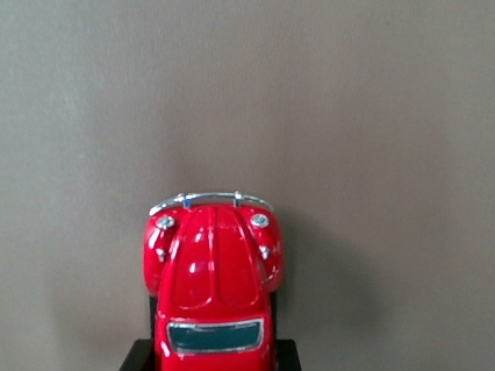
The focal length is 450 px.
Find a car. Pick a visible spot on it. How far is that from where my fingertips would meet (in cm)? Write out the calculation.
Where the fingertips would meet: pixel (213, 363), depth ≈ 16.4 cm
Car: pixel (213, 243), depth ≈ 13.2 cm
Ahead = object depth − fingertip depth = 13.2 − 16.4 = -3.2 cm
Right of the fingertips ≈ 0.2 cm
Down from the fingertips ≈ -4.8 cm
Total distance = √(ahead² + right² + down²) = √((-3.2)² + 0.2² + (-4.8)²) = 5.8 cm
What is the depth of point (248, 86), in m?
0.154
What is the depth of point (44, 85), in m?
0.148
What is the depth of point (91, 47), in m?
0.148
